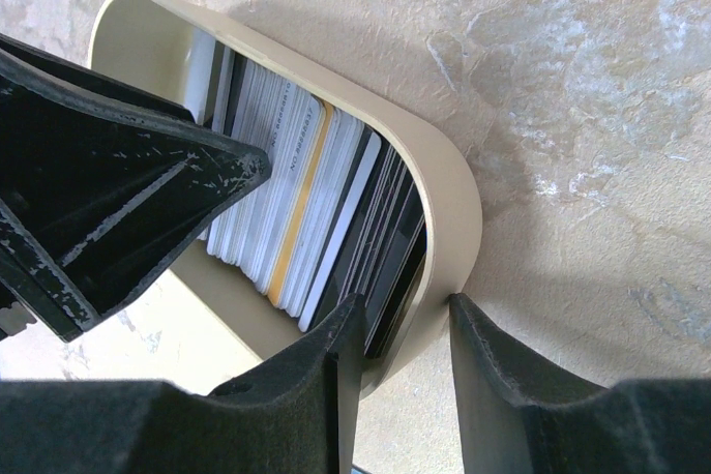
Q1. Project the fingertip-to-tan oval tray at (142, 35) vector onto the approach axis: how long is it?
A1. ~0.119 m.

Q2. Should the end effector go left or right so it's aligned with the tan oval tray at (142, 35)?
A2. Left.

